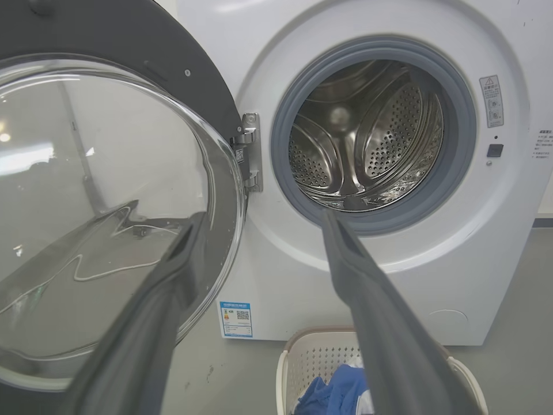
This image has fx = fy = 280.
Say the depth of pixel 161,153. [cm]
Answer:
31.7
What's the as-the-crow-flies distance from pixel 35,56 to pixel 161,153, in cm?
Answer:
13.4
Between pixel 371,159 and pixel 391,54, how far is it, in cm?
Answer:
47.4
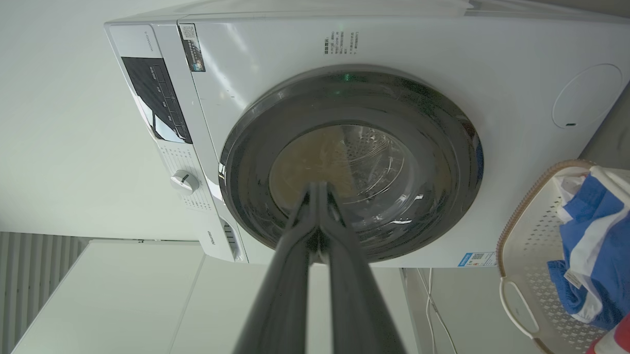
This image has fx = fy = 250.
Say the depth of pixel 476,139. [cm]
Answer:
39.3
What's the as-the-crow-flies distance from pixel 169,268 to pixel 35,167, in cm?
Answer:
86.2
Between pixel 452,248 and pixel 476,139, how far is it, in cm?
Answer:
36.5
